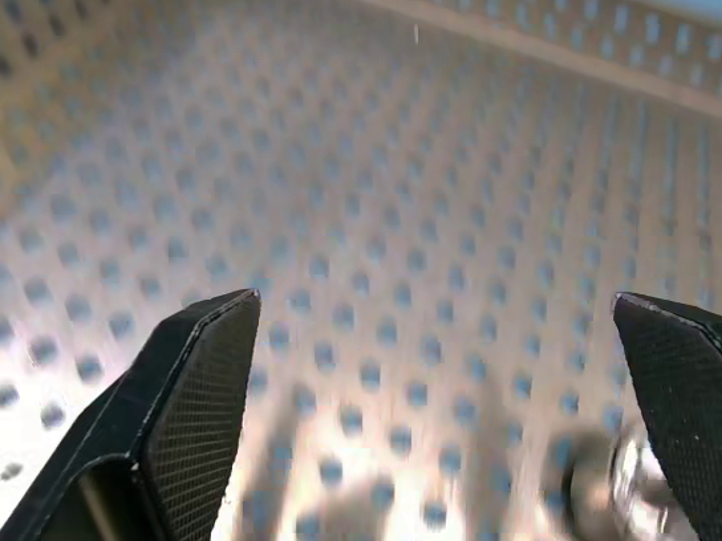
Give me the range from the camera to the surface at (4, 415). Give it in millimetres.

About 145mm.

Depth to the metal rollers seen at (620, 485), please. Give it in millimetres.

About 130mm.

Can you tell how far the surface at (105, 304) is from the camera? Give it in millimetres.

About 167mm.

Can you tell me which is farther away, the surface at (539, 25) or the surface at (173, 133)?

The surface at (539, 25).

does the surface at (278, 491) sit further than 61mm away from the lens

Yes.

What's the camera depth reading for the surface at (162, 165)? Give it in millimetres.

About 200mm.

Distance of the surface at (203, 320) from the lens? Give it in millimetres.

About 80mm.

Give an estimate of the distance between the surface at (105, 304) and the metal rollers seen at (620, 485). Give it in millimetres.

About 156mm.

